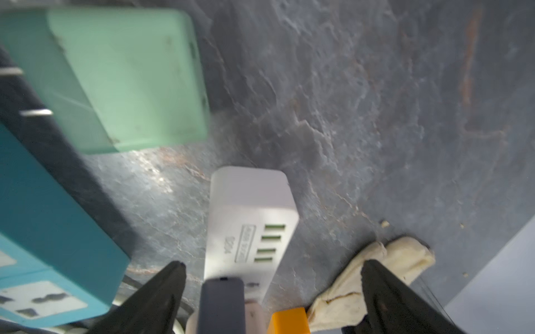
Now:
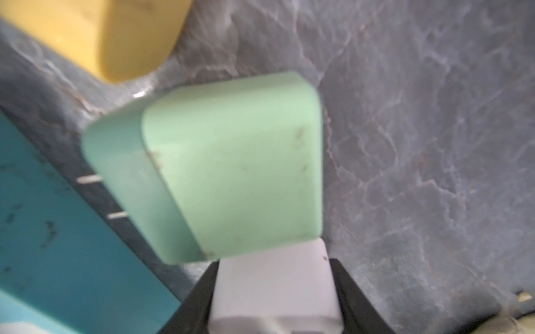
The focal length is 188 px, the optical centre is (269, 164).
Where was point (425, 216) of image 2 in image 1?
[307, 151]
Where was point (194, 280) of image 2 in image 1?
[121, 211]
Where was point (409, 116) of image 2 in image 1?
[279, 65]
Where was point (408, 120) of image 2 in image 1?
[279, 68]
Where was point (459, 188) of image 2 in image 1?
[325, 129]
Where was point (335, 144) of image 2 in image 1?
[229, 82]
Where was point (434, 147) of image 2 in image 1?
[301, 93]
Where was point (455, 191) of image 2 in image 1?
[322, 131]
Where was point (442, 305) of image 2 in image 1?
[334, 234]
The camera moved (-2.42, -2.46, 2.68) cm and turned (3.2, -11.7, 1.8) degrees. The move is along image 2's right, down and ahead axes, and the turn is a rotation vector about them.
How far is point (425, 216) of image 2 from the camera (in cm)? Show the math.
Same point in image 1: (307, 151)
Lens distortion: small
With the camera's turn undone = (307, 151) rotated by (-3.2, 11.7, -1.8) degrees = (349, 159)
Disparity in x = 349 − 425 = -76 px
Pixels from centre = 349 − 269 = 80 px
Depth = (focal length × move right − pixels from centre × move ahead) / disparity = (188 × (-2.42) − 80 × 2.68) / (-76) = (-454.96 − 214.4) / (-76) = -669.36 / (-76) = 8.8 cm
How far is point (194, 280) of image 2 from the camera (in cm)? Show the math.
Same point in image 1: (121, 211)
Lens distortion: small, but non-square pixels can throw off triangulation
Depth by eye ≈ 10.8 cm
